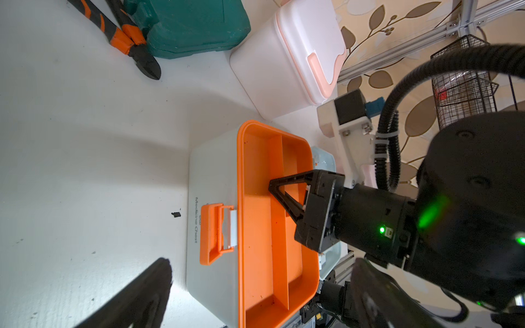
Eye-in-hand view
- Relative to my fingertips, how far to the side is the green case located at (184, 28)? (in cm) Just the number. Use signs: + is right.
= -10.2
- Test item: indicate whether the lid located at (307, 22) is located left or right of the gripper.
= right
- How much farther forward along the approach axis is the green case than the fingertips? (in cm) Just the number.
= 23.0
